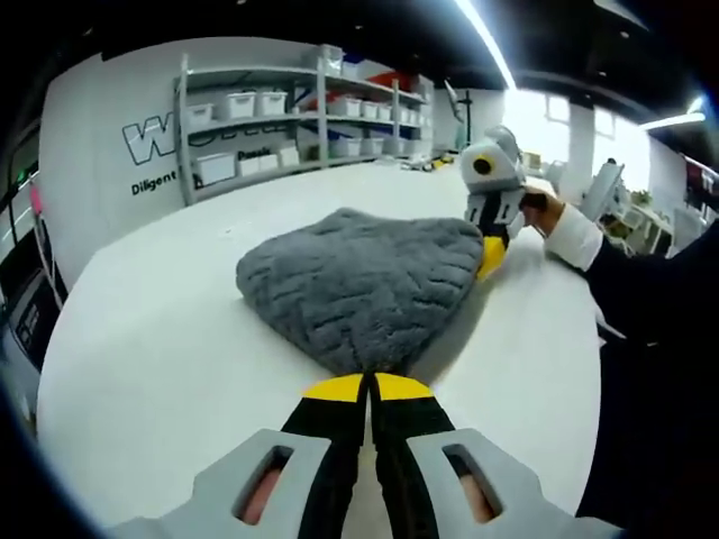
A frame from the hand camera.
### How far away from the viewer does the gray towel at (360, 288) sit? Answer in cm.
It's 15 cm away.

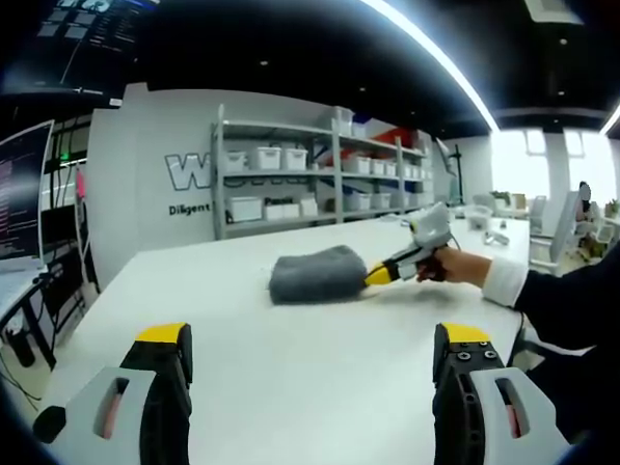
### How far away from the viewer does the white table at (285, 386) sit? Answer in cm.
It's 19 cm away.

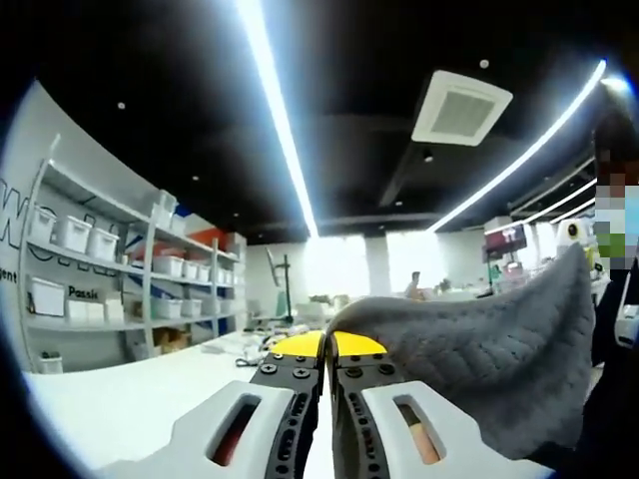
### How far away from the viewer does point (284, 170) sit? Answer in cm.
It's 292 cm away.

